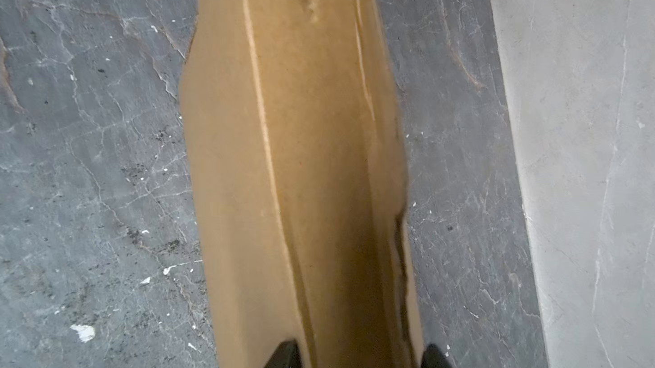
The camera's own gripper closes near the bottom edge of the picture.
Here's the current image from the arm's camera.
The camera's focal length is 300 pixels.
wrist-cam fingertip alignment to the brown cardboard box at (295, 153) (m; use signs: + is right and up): -0.017, +0.055
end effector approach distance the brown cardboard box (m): 0.023
